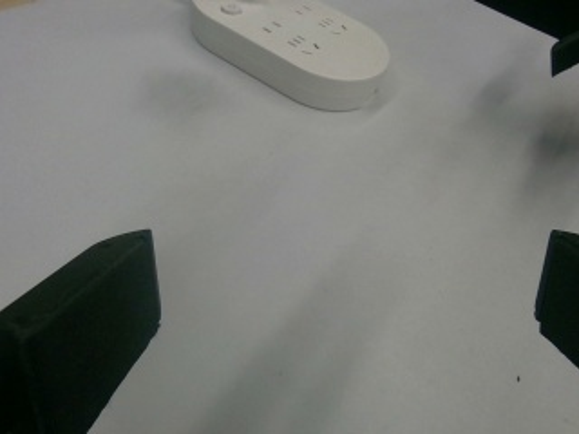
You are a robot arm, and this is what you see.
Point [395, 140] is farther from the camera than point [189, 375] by 0.116 metres.
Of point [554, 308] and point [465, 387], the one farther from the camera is point [465, 387].
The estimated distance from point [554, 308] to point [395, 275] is 0.154 metres.
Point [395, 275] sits 0.233 metres from the camera.
